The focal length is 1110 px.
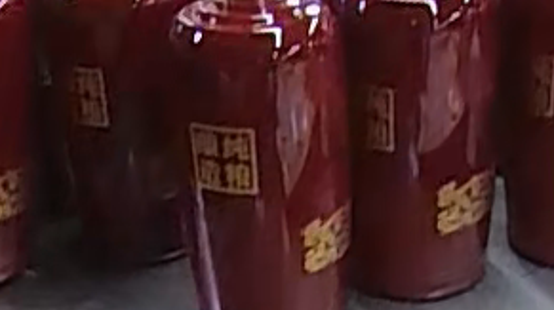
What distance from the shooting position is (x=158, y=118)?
1.993 ft

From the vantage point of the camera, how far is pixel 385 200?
0.57m

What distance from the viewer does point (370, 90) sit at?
0.55m

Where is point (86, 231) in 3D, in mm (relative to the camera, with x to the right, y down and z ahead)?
(-124, 50, 729)

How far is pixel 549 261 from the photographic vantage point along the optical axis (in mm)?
610

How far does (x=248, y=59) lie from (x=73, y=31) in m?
0.11

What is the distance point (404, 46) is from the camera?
1.775 ft

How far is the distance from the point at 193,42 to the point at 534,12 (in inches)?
6.95

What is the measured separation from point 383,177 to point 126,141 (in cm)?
16.2

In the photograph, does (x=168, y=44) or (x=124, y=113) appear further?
(x=124, y=113)

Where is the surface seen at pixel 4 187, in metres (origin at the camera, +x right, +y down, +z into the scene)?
(-0.146, 0.017, 0.600)

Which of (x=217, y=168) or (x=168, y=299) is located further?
(x=168, y=299)

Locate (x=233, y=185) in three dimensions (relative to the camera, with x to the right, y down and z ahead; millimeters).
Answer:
(-20, 14, 515)

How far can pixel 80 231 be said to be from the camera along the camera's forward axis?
73.0 cm

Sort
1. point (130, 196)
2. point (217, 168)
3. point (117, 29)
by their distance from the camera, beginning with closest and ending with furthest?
1. point (217, 168)
2. point (117, 29)
3. point (130, 196)

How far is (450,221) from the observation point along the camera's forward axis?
0.57m

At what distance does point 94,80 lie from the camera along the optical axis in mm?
584

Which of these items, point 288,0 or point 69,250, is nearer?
point 288,0

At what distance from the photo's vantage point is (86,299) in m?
0.61

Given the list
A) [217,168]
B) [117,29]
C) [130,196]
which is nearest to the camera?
[217,168]

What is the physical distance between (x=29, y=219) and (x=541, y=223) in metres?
0.33

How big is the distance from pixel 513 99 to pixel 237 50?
0.530 ft

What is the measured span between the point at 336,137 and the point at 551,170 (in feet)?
0.40
